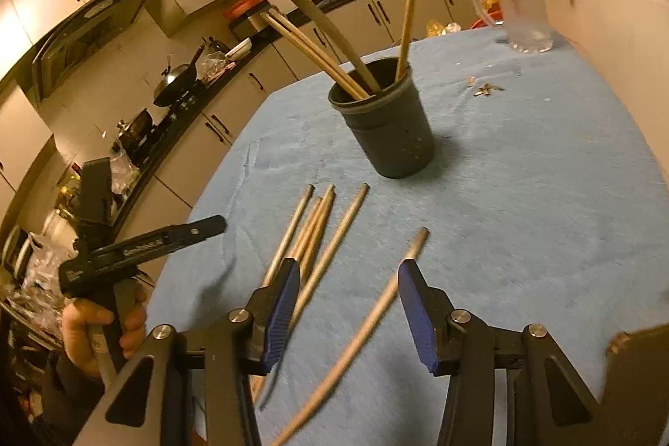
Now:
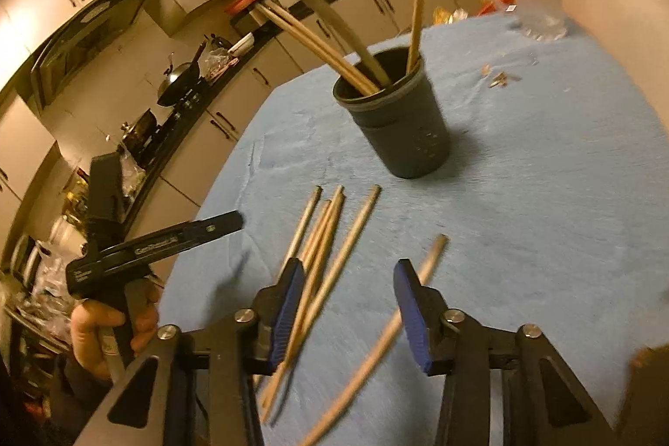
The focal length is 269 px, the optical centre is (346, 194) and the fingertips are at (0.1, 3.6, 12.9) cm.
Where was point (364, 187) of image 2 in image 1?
[354, 185]
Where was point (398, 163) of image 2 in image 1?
[386, 165]
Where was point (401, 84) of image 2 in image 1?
[390, 90]
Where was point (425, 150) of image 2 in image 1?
[410, 151]
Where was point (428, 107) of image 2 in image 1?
[415, 113]
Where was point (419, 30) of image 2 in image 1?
[408, 43]
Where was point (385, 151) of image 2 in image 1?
[375, 153]
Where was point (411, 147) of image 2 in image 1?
[397, 149]
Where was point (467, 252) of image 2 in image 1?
[447, 244]
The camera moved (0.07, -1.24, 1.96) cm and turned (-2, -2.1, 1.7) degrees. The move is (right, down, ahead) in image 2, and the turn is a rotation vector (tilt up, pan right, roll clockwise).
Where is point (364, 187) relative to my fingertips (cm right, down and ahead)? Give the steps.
Match in image 1: (354, 185)
Lens distortion: too large to triangulate
Depth by eye ≈ 27.6 cm
Right of the camera = (x − centre x) × depth / focal length = (364 − 346) × 27.6 / 269 = 1.8 cm
Down from the camera = (y − centre y) × depth / focal length = (187 − 194) × 27.6 / 269 = -0.7 cm
From the fingertips = (right, down, depth) − fingertips = (1.8, -0.7, 27.6) − (0.1, 3.6, 12.9) = (1.7, -4.3, 14.7) cm
If I closed now, would that point be between the fingertips? no
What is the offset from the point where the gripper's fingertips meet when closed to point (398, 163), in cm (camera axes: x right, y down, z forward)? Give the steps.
Match in image 1: (386, 165)
Lens distortion: small
Without the rotation = (386, 165) rotated by (2, 2.1, -1.7) degrees = (395, 154)
Parallax in y = 154 − 163 = -9 px, too small to triangulate
Depth by eye ≈ 23.9 cm
Right of the camera = (x − centre x) × depth / focal length = (398 − 346) × 23.9 / 269 = 4.6 cm
Down from the camera = (y − centre y) × depth / focal length = (163 − 194) × 23.9 / 269 = -2.8 cm
From the fingertips = (right, down, depth) − fingertips = (4.6, -2.8, 23.9) − (0.1, 3.6, 12.9) = (4.5, -6.4, 11.0) cm
If I closed now, would that point be between the fingertips? no
